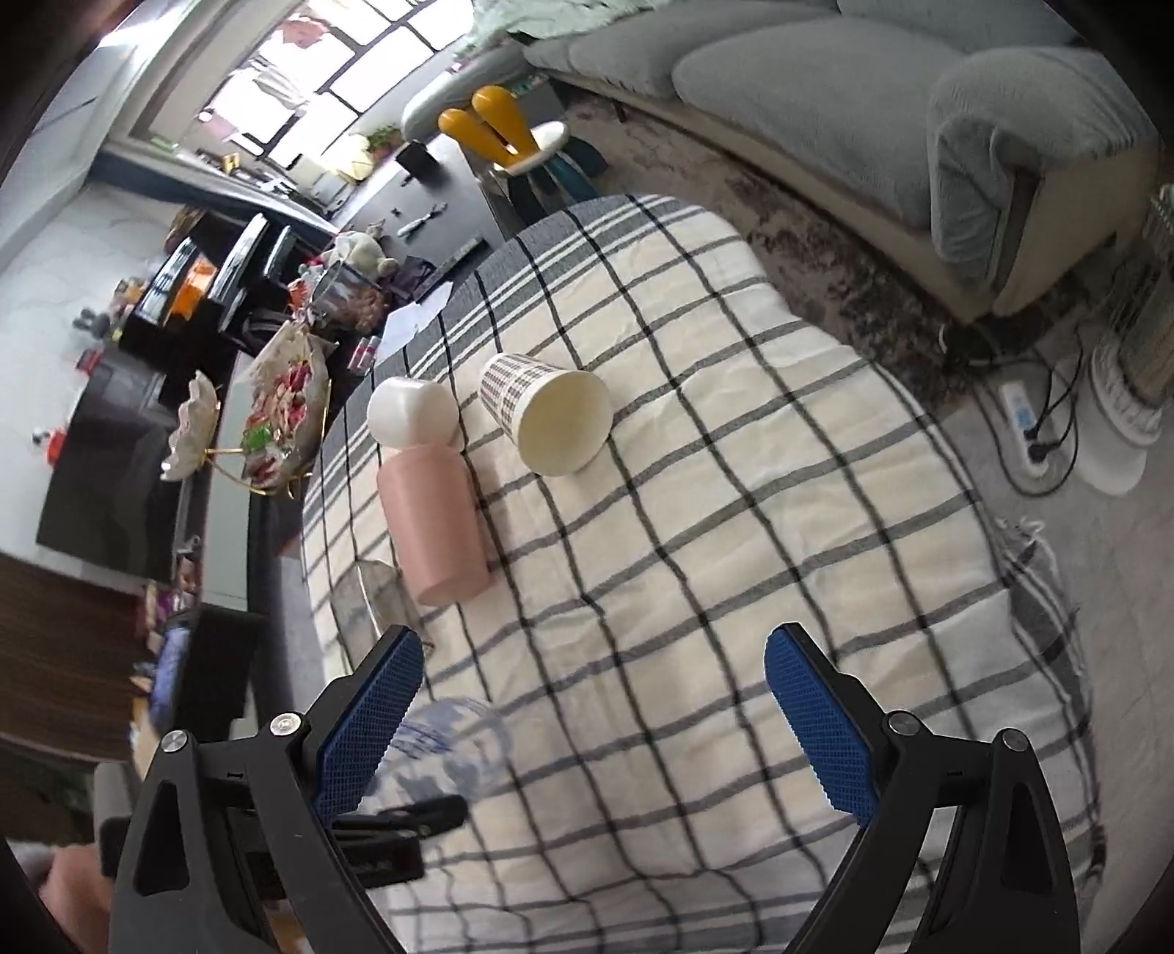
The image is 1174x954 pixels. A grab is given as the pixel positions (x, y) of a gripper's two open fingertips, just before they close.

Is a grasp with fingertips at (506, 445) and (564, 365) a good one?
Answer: Yes

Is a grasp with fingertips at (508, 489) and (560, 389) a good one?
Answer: No

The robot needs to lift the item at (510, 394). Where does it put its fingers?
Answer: [[503, 449], [552, 357]]

